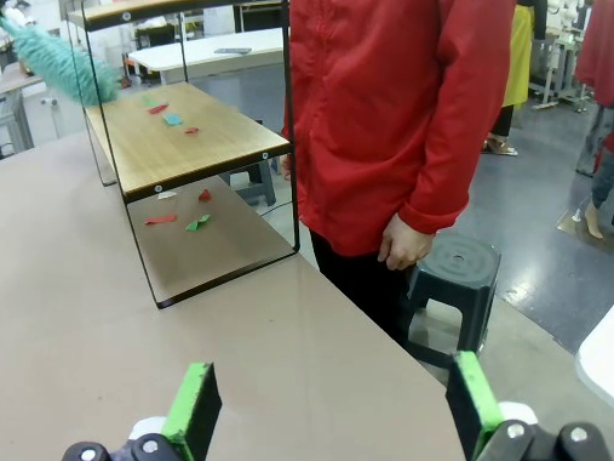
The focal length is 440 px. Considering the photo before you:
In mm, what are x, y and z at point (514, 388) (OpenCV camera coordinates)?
(704, 534, 1303)

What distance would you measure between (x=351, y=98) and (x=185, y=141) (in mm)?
248

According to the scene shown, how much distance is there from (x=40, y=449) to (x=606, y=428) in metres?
1.534

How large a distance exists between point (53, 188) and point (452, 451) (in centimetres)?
85.2

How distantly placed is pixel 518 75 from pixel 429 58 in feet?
7.216

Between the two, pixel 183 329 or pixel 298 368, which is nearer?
pixel 298 368

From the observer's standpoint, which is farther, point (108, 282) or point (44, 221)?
point (44, 221)

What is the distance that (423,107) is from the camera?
611 mm

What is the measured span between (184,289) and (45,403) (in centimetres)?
22.9

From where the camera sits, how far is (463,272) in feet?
3.966

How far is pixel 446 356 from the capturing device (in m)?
1.361

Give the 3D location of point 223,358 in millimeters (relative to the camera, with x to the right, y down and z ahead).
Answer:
(-90, 137, 450)

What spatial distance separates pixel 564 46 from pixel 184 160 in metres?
4.337

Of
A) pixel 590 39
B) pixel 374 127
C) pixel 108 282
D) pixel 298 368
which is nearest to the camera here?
pixel 298 368

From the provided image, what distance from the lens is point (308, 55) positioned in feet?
2.275

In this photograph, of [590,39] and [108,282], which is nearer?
[108,282]

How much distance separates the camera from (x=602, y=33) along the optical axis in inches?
59.99

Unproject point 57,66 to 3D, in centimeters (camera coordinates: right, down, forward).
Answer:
(-47.4, -31.4, 69.6)

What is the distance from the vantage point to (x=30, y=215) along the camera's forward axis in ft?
2.359

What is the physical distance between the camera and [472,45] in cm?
49.7

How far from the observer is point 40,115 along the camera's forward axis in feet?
11.709

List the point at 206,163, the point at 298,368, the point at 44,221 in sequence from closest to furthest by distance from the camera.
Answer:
the point at 298,368, the point at 206,163, the point at 44,221

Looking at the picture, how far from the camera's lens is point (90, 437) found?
361 mm
